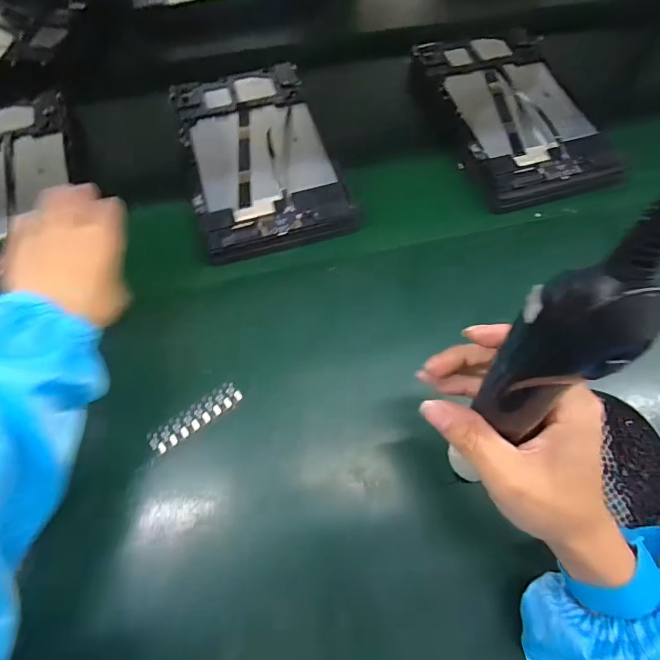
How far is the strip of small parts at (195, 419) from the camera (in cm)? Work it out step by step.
Endpoints: (149, 448), (238, 389)
Physical size ≈ 8.8 cm
Size in pixels = √((238 - 149)² + (448 - 389)²) = 107 px
Focal length ≈ 410 px
Depth = focal length × physical size / size in pixels = 410 × 8.8 / 107 = 33.7 cm
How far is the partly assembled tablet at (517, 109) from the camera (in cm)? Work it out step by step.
Endpoints: (438, 41), (550, 202)
Physical size ≈ 21.9 cm
Size in pixels = √((550 - 438)² + (202 - 41)²) = 196 px
Depth = focal length × physical size / size in pixels = 410 × 21.9 / 196 = 45.8 cm
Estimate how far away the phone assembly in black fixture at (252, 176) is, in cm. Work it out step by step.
Endpoints: (242, 73), (285, 249)
Physical size ≈ 19.1 cm
Size in pixels = √((285 - 242)² + (249 - 73)²) = 181 px
Depth = focal length × physical size / size in pixels = 410 × 19.1 / 181 = 43.3 cm
